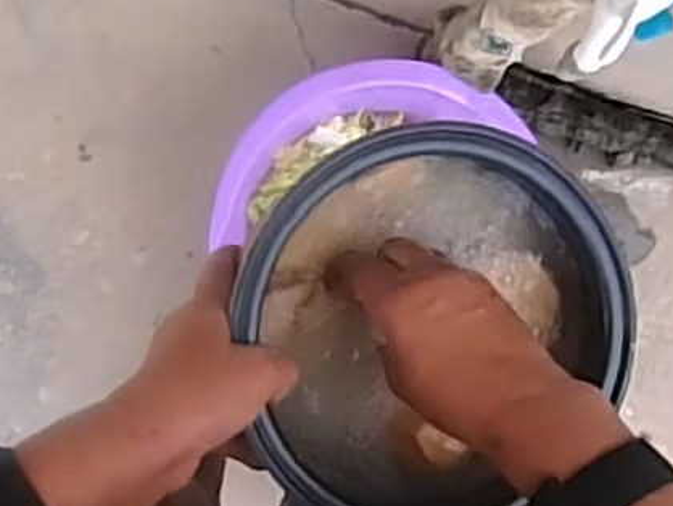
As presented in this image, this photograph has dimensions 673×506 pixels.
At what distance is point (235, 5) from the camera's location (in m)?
1.244

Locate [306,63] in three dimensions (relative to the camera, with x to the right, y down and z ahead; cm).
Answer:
(-3.7, -23.2, 125.4)

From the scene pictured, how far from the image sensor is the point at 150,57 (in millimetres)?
1240

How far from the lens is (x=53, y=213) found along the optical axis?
1.236 m

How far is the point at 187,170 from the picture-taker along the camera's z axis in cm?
126.8

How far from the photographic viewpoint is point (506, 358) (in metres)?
0.468

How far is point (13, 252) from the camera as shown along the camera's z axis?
1240 millimetres

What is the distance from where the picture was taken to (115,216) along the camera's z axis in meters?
1.250

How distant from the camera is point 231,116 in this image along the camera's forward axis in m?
1.267

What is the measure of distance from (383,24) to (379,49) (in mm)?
29

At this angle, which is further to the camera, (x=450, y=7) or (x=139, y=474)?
(x=450, y=7)

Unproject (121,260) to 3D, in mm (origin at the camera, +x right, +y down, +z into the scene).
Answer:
(-269, 9, 1252)

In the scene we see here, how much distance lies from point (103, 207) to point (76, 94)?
143 millimetres

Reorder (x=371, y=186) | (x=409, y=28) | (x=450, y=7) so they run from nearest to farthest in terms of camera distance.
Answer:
(x=371, y=186) → (x=450, y=7) → (x=409, y=28)

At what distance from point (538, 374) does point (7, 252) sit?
925 mm

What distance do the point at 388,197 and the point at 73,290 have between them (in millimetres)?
782

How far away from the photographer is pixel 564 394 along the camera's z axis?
0.457 m

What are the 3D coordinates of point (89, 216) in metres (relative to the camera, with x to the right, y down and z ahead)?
(-0.307, -0.045, 1.241)

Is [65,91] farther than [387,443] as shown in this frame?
Yes

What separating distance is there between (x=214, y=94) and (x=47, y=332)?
0.364m

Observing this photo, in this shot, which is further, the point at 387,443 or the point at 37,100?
the point at 37,100

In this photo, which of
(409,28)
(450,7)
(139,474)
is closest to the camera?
(139,474)

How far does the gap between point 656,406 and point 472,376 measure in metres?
0.981
